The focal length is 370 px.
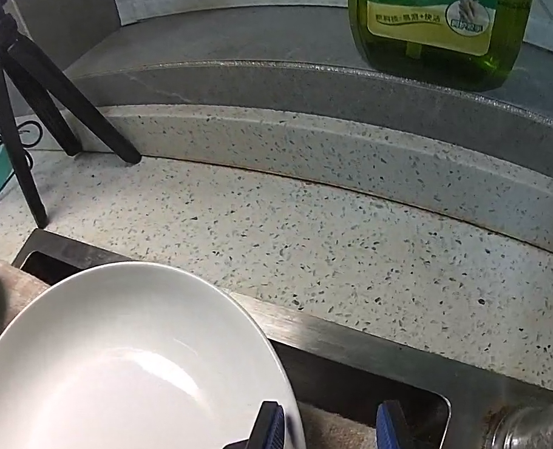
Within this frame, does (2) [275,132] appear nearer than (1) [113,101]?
Yes

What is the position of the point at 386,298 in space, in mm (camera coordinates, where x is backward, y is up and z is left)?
(-196, -40, -60)

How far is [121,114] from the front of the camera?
290 mm

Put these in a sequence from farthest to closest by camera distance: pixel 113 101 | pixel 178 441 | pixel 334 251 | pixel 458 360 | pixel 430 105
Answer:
pixel 113 101 → pixel 334 251 → pixel 430 105 → pixel 458 360 → pixel 178 441

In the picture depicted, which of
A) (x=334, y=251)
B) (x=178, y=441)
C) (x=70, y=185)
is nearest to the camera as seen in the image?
(x=178, y=441)

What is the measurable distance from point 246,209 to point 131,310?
4.48 inches

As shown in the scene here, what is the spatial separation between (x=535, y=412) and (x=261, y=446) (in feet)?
0.417

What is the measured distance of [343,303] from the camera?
19.9 cm

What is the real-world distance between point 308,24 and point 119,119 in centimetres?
16.6

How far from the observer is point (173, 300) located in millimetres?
159

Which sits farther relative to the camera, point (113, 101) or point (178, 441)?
point (113, 101)

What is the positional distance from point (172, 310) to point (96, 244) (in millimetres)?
143

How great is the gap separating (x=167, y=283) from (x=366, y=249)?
0.118m

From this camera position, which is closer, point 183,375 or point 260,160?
point 183,375

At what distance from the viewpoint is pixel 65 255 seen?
0.265 meters

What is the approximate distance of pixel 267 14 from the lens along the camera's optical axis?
0.922ft

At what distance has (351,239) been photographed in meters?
0.225

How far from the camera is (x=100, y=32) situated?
34.6 cm

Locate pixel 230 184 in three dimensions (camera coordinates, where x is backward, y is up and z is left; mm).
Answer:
(-275, 30, 34)

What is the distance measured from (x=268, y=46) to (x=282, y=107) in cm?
4.7

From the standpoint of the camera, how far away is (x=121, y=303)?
0.548ft

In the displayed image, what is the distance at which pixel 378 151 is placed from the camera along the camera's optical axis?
0.215 meters

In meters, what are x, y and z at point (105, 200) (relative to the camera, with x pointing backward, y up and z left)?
(-0.297, 0.027, 0.145)
